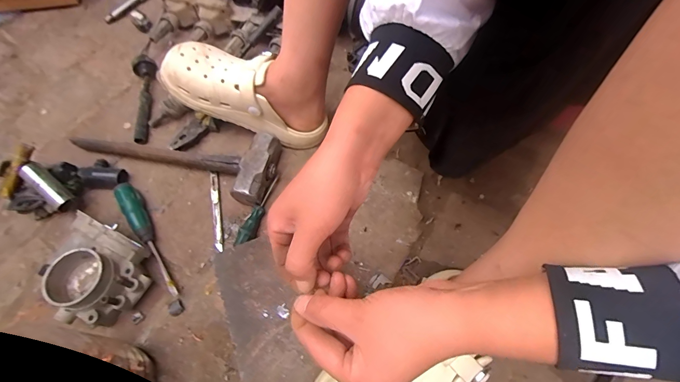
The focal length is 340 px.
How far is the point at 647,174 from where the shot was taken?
0.542 ft

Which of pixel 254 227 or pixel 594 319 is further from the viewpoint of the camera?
pixel 254 227

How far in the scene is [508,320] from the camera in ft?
0.63

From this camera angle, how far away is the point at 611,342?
17.6 centimetres

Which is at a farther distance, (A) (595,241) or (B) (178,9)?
(B) (178,9)

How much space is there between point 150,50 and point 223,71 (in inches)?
10.80

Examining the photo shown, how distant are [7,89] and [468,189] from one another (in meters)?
0.81

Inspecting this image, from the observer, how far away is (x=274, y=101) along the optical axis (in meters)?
0.49

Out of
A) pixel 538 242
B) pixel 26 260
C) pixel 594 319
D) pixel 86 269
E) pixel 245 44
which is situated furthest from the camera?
pixel 245 44

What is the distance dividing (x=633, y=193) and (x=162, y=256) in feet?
1.63

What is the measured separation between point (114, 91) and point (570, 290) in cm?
71.6

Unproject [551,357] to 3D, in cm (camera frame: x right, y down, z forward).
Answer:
(11.8, 9.4, 19.0)

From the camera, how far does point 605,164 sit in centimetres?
18.6

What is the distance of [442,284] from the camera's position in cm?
23.8

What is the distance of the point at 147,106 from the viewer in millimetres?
570

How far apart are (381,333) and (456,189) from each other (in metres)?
0.35

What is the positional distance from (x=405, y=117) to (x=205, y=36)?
0.52m

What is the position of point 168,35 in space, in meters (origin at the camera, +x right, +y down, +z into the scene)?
(-0.331, -0.300, 0.654)

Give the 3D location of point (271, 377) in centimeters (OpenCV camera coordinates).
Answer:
(-6.9, 18.8, 34.2)

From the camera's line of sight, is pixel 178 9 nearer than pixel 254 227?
No

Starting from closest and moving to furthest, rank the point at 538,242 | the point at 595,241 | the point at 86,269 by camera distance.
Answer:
the point at 595,241, the point at 538,242, the point at 86,269

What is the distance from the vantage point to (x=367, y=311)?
0.22 m

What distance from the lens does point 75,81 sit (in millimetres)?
615
